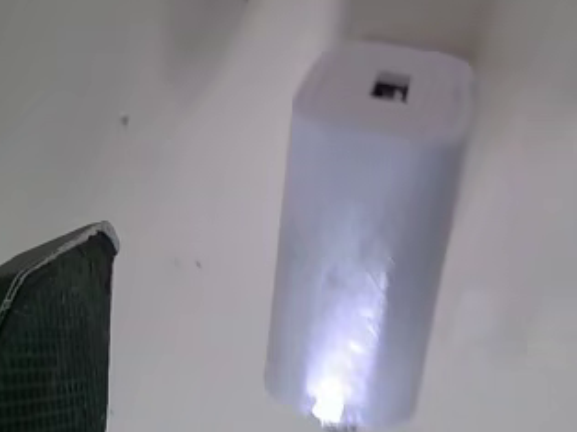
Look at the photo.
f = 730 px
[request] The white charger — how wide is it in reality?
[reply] 2cm
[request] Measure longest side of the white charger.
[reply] 6cm
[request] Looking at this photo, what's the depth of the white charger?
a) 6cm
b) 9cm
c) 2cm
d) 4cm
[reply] b
